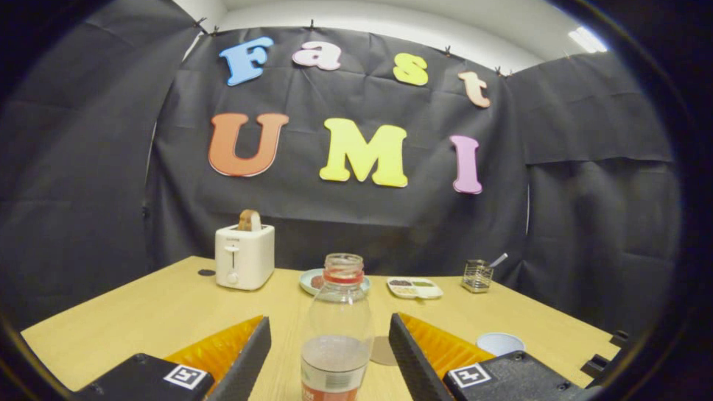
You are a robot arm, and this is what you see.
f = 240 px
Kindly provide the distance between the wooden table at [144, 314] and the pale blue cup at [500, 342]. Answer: 598 millimeters
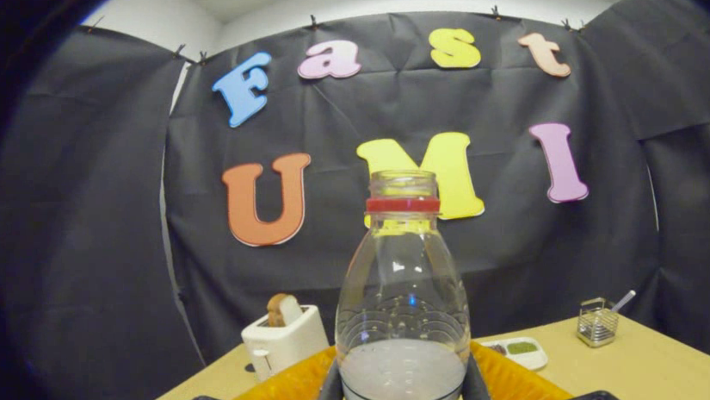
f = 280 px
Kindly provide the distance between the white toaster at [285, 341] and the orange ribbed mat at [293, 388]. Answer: 452 millimeters
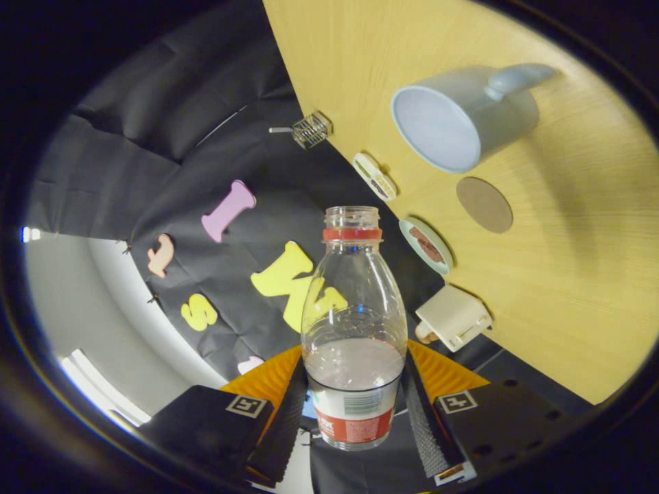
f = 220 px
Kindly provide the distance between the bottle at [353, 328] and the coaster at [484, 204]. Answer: 276 millimeters
